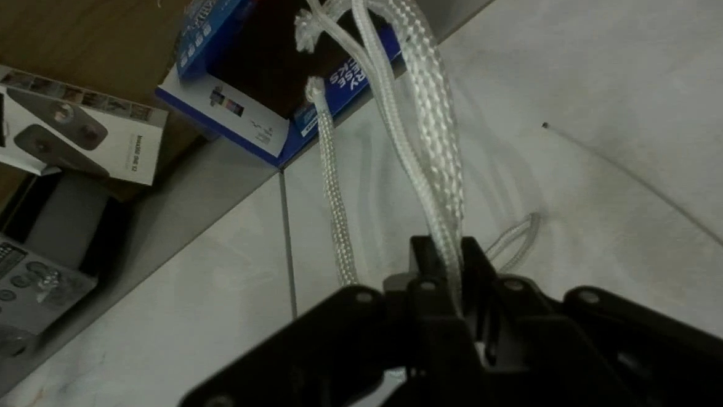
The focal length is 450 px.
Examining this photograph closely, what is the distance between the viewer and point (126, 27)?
639 mm

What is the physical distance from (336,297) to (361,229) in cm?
28.2

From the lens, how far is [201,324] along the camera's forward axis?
47.1cm

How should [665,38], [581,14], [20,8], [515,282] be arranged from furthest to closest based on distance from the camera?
[20,8], [581,14], [665,38], [515,282]

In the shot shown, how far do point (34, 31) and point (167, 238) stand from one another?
32.9cm

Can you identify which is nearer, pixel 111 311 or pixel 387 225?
pixel 387 225

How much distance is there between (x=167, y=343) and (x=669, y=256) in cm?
46.7

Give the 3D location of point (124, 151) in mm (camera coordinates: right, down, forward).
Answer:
(-354, -78, 678)

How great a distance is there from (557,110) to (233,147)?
0.484 metres

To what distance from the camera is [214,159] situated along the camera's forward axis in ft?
2.311

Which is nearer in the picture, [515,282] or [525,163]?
[515,282]

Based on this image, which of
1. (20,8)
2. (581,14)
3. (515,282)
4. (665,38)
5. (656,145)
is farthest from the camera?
(20,8)

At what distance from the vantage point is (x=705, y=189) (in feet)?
0.817

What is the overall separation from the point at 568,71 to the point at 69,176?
71.3 centimetres

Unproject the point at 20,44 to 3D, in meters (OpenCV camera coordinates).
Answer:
(-0.467, -0.217, 0.621)

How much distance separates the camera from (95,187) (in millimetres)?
738

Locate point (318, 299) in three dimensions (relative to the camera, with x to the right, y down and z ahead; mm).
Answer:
(-36, 81, 381)

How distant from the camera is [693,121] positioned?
27.4 cm

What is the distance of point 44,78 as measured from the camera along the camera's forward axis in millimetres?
643

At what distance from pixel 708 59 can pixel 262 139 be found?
419 millimetres

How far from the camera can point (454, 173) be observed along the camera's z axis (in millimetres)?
153

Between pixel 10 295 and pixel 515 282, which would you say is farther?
pixel 10 295

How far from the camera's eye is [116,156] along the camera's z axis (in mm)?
680
